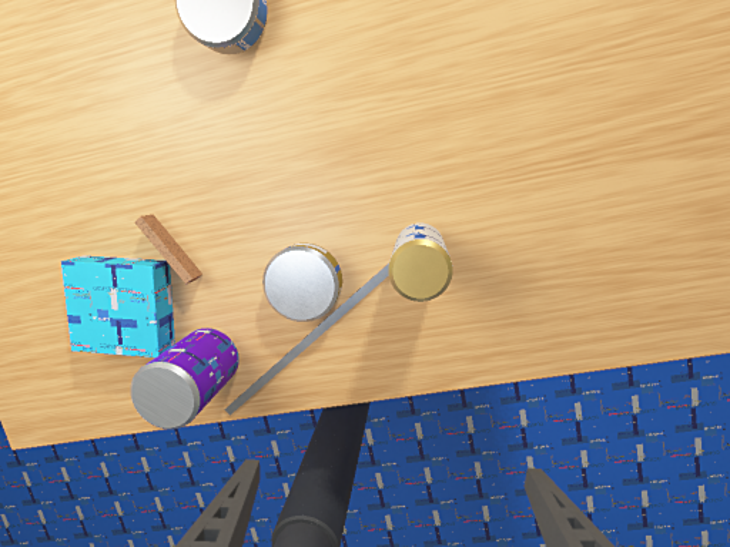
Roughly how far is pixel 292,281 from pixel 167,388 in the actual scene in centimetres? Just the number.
16.3
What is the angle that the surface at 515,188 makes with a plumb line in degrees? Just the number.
90
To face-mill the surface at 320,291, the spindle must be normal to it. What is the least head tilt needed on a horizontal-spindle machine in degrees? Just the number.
90
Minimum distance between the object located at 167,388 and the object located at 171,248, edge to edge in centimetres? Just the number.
6.0
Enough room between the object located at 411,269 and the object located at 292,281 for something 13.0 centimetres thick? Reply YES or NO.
NO.
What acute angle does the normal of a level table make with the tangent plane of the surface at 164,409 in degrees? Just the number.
90
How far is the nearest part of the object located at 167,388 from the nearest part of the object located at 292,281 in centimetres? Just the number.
8.0
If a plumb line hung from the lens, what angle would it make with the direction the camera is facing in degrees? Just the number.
14
